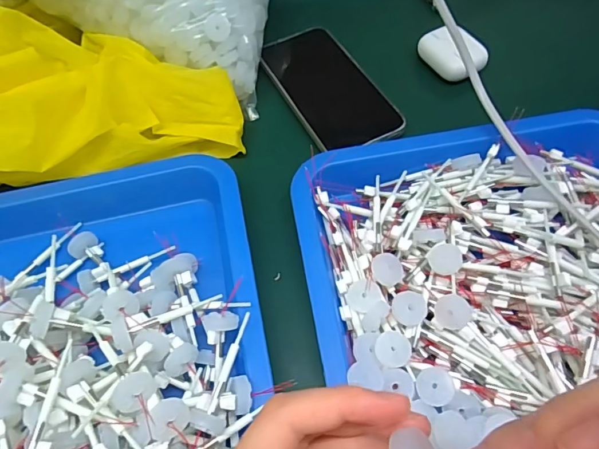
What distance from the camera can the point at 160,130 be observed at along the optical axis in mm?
378

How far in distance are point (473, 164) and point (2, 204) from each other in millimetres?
362

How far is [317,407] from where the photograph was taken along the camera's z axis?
146 millimetres

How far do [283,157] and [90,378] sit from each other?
8.70 inches

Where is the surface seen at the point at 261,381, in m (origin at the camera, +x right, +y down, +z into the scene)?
(-0.022, 0.090, 0.253)

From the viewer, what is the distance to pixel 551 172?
319 millimetres

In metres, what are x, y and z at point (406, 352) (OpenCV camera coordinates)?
(0.063, 0.075, 0.259)

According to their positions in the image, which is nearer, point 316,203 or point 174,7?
point 316,203

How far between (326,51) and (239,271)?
0.247m

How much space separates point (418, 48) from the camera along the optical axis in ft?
1.363

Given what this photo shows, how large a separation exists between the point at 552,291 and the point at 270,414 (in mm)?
212

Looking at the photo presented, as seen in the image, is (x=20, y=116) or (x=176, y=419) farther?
(x=20, y=116)

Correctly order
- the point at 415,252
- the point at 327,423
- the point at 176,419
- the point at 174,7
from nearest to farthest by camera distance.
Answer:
the point at 327,423 < the point at 176,419 < the point at 415,252 < the point at 174,7

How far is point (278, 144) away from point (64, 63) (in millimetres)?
195

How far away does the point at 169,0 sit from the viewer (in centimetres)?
35.1

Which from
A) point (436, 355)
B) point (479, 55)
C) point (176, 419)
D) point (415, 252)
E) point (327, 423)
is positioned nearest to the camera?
point (327, 423)

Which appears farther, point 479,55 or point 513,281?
point 479,55

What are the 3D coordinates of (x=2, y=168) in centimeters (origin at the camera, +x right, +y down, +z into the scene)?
(-21.3, -4.0, 31.6)

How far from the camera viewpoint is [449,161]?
329 mm

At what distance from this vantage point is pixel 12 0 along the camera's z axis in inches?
15.06

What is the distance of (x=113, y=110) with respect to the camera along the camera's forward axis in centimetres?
35.5

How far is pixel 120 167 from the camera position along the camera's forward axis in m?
0.360

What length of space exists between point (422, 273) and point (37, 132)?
292 millimetres
